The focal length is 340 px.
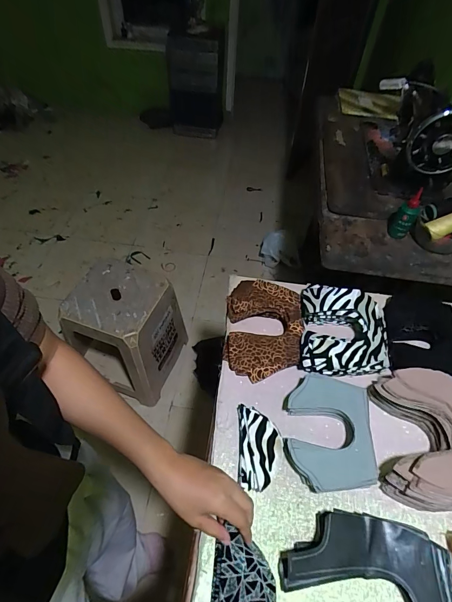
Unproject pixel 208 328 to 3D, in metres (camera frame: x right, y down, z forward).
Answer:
(-0.072, 0.117, 1.436)

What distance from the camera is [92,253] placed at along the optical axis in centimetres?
168.6

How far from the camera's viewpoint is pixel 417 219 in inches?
28.99

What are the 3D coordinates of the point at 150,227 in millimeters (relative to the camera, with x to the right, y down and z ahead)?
(-410, -401, 1853)

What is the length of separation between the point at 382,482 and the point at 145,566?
81.2 cm

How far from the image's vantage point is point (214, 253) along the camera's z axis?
1748 millimetres

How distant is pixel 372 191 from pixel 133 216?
138.6 centimetres

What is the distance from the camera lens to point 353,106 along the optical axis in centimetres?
111.2

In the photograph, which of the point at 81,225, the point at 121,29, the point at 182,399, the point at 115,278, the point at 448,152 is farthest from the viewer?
the point at 121,29

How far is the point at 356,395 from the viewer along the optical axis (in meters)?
0.508

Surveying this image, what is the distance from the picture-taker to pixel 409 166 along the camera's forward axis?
77.1 centimetres

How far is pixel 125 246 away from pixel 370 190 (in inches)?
48.59

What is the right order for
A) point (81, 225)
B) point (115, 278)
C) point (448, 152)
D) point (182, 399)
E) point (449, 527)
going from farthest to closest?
point (81, 225) → point (182, 399) → point (115, 278) → point (448, 152) → point (449, 527)

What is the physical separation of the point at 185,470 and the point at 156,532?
80.7 cm

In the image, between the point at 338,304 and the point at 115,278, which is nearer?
the point at 338,304

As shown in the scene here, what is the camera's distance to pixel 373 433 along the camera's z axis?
52.2 cm

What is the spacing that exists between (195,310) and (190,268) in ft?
0.768

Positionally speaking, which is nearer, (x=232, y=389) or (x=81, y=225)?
(x=232, y=389)

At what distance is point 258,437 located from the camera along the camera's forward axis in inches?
19.25

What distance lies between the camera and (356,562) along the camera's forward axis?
39.7cm

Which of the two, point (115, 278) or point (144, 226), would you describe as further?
point (144, 226)

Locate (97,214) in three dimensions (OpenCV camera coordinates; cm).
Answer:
(-70.5, -47.4, 186.6)

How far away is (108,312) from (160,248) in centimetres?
73.2
